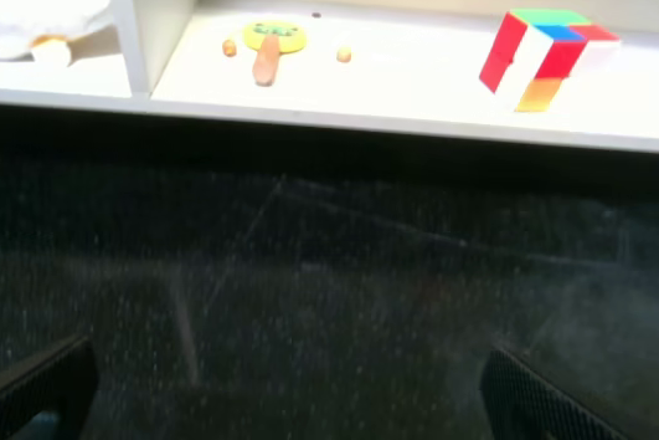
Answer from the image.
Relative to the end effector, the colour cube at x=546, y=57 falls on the right.
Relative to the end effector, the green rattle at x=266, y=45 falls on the left.
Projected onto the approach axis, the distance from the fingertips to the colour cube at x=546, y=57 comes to 19.2 centimeters.
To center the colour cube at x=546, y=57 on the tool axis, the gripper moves 15.2 centimeters right and 4.5 centimeters up.
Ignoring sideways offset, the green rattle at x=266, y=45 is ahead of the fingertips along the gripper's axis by 25.1 centimeters.
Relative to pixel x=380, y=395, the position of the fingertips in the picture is higher.
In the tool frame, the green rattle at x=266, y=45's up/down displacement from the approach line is 4.5 centimeters up.
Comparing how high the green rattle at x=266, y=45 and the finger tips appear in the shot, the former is higher.
